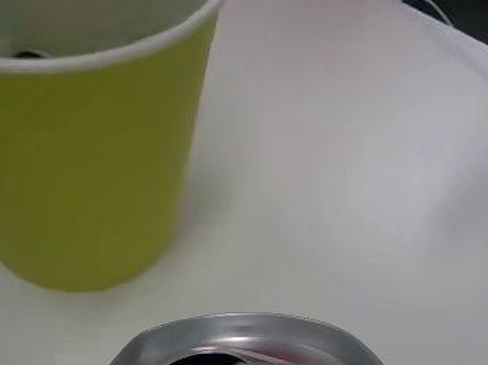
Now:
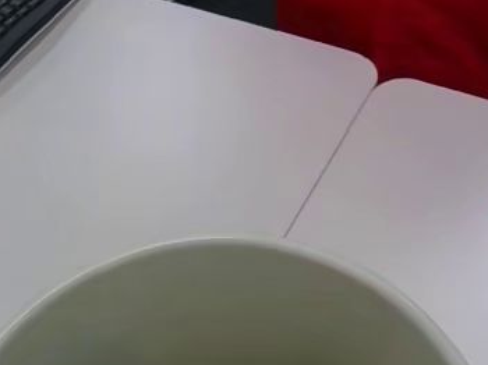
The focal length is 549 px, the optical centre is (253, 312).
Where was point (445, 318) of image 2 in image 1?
[279, 102]
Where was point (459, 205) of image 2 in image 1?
[311, 36]
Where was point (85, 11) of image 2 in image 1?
out of view
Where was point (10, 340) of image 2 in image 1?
out of view
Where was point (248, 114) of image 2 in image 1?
out of view
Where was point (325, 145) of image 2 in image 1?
out of view
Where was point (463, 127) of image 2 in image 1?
out of view
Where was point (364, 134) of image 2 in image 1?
out of view
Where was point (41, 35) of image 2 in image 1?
out of view
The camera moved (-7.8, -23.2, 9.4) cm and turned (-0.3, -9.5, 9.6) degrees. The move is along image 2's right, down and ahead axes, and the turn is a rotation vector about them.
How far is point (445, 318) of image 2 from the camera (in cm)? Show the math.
Same point in image 1: (279, 102)
Lens distortion: small
With the camera's turn undone = (279, 102) rotated by (0.3, 9.5, -9.6) degrees = (335, 86)
Shift in y = 86 - 318 = -232 px
Pixels from centre = 86 - 312 = -226 px
Depth = (focal length * move down - pixels from centre * move ahead) / shift = (549 * (-23.2) - (-226) * 9.4) / (-232) = (-12736.8 - (-2124.4)) / (-232) = -10612.4 / (-232) = 45.7 cm
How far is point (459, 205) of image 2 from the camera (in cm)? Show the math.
Same point in image 1: (311, 36)
Lens distortion: small
With the camera's turn undone = (311, 36) rotated by (0.3, 9.5, -9.6) degrees = (356, 12)
Shift in y = 12 - 205 = -193 px
Pixels from centre = 12 - 312 = -300 px
Depth = (focal length * move down - pixels from centre * move ahead) / shift = (549 * (-23.2) - (-300) * 9.4) / (-193) = (-12736.8 - (-2820)) / (-193) = -9916.8 / (-193) = 51.4 cm
